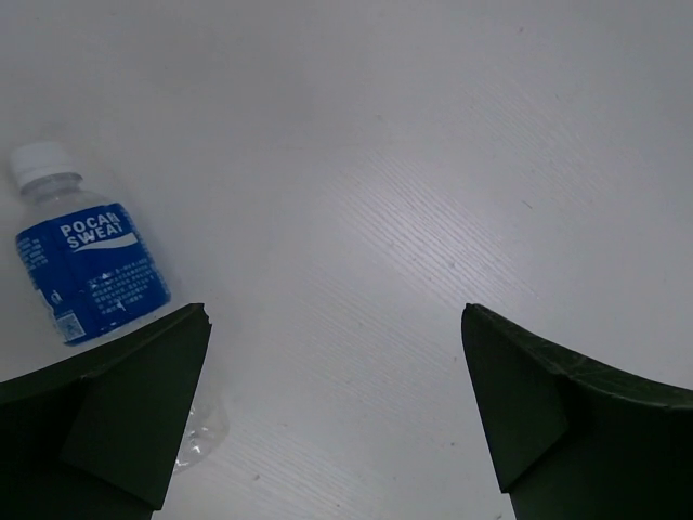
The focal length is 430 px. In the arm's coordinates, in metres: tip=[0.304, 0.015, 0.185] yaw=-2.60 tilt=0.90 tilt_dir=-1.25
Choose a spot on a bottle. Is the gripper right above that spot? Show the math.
Bottle: at (97, 281)
Where the gripper would land: (282, 285)
Gap right in the image ≈ -0.106 m
Gap up in the image ≈ 0.008 m
Image right, in the arm's axes = (cos(yaw), sin(yaw)) = (cos(-2.60), sin(-2.60)) = (-0.857, -0.516)
Image up, in the arm's axes = (-sin(yaw), cos(yaw)) = (0.516, -0.857)
Move = gap right × image right + gap up × image up = -0.106 × (-0.857, -0.516) + 0.008 × (0.516, -0.857) = (0.095, 0.048) m
New position = tip + move = (0.304, 0.015) + (0.095, 0.048) = (0.399, 0.063) m
Distance to move = √(0.095² + 0.048²) = 0.106 m
Lined up (within 0.02 m)? 0.106 ≥ 0.02, so no
